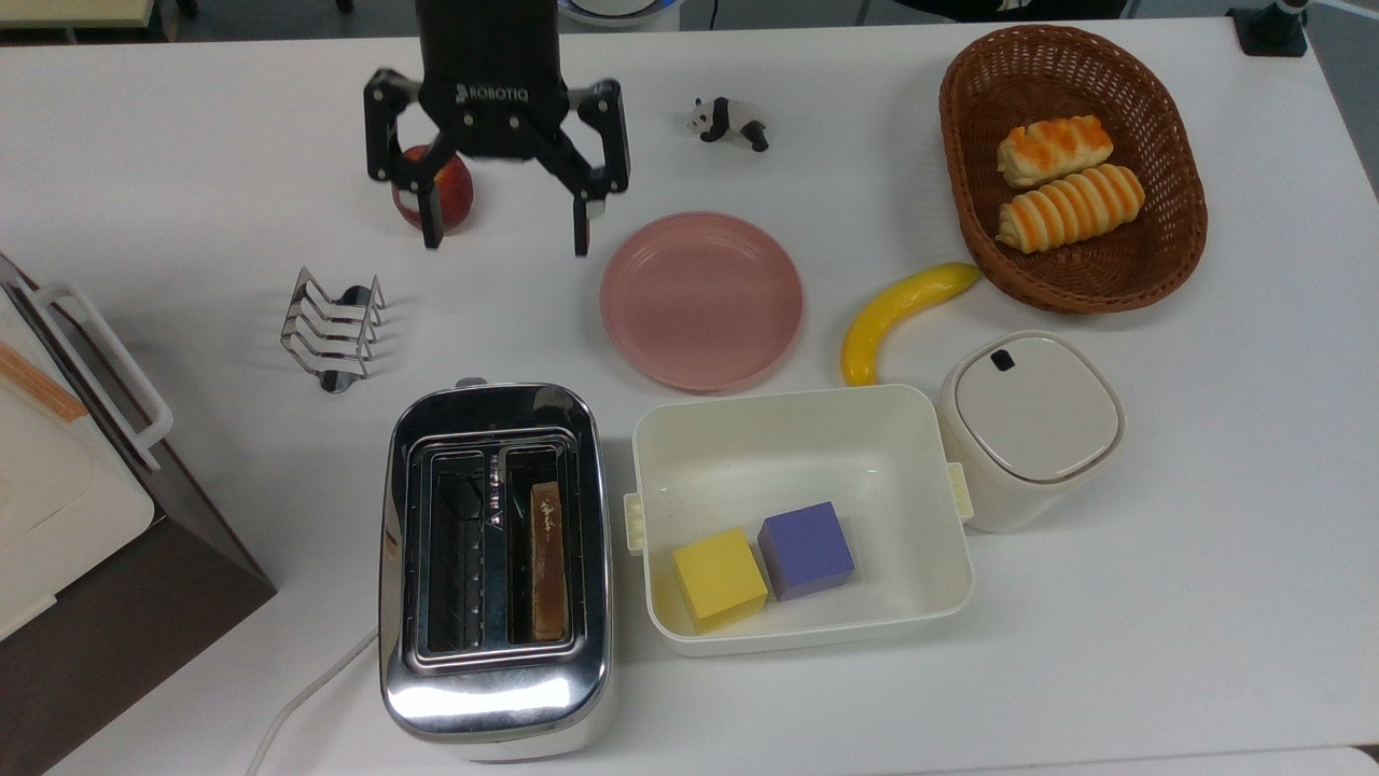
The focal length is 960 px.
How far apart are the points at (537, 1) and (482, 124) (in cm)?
8.2
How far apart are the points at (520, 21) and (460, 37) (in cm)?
3.2
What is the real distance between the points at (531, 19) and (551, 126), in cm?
6.5
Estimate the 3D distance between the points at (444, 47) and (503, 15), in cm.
3.7
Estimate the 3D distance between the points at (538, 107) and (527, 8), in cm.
6.1
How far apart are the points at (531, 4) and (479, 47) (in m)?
0.034
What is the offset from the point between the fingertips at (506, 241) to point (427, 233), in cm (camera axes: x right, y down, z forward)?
-4.6, -0.3, -1.5
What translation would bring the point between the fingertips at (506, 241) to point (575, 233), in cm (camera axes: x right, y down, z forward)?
4.5, -0.3, -1.7
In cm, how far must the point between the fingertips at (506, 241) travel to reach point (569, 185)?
6.4
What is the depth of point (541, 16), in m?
0.500
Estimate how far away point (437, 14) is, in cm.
48.9
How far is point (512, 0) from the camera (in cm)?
48.3
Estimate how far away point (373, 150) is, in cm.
55.6
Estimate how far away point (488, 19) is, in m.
0.486
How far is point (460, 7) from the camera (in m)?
0.482
